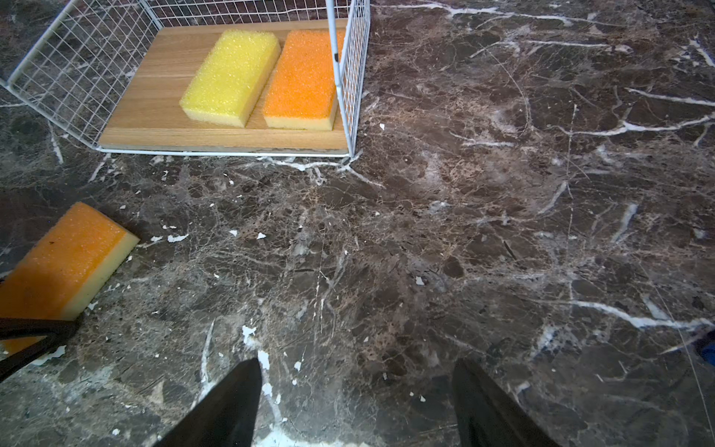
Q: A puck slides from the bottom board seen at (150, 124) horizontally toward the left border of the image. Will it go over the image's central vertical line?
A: no
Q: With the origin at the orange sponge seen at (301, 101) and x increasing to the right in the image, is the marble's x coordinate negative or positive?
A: positive
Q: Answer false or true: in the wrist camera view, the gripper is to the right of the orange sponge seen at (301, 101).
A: true
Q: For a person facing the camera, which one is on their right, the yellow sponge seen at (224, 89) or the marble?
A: the yellow sponge
